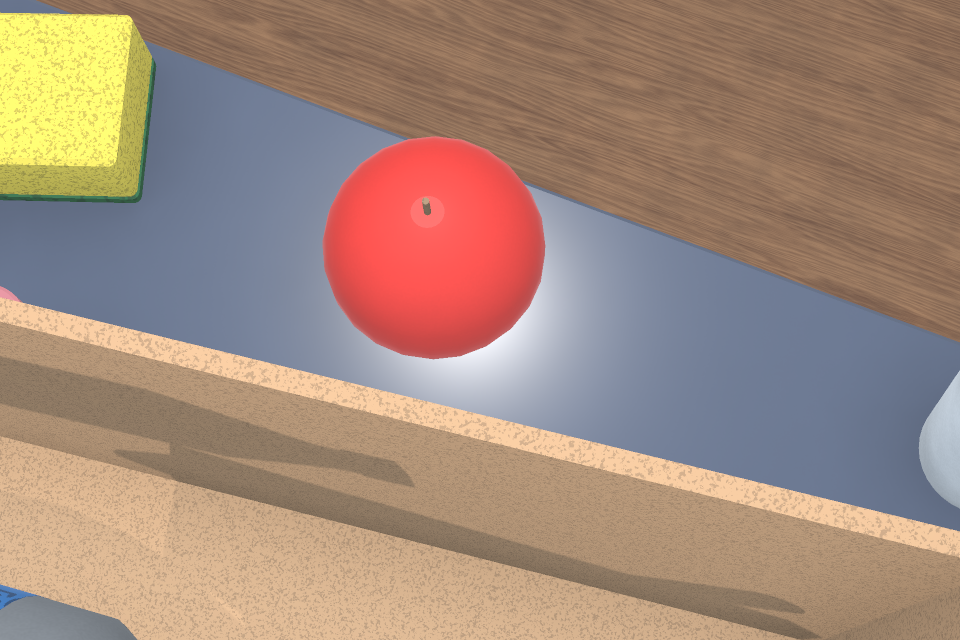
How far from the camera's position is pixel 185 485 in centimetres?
54.3

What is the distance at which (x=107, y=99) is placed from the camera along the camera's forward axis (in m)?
0.548

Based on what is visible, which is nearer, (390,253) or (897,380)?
(390,253)

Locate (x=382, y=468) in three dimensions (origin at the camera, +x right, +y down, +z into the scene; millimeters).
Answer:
(-27, 40, 395)

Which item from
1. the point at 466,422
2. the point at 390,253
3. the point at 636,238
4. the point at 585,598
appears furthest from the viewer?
the point at 636,238

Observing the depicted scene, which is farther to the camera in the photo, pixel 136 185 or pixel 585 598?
pixel 136 185

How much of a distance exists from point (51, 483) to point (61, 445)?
23 millimetres

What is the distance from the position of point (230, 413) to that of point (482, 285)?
5.70 inches

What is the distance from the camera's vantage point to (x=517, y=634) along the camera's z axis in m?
0.523

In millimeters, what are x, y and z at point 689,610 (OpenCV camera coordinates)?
(75, 104, 521)

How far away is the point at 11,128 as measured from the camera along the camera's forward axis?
546 mm

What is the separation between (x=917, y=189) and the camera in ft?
5.105

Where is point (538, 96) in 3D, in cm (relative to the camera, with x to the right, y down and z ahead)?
(6.5, -24.7, 160.1)

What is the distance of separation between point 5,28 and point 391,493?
258mm

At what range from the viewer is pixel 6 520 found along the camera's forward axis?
0.541 metres

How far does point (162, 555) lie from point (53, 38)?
0.201 metres

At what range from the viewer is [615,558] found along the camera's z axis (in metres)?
0.445

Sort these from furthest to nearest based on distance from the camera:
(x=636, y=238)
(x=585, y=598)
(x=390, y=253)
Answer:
1. (x=636, y=238)
2. (x=585, y=598)
3. (x=390, y=253)

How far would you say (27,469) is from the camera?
1.793 feet

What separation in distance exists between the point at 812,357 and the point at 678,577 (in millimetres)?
139

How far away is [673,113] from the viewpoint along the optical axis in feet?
5.218

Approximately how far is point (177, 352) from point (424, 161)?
0.191m

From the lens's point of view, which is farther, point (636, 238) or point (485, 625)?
point (636, 238)
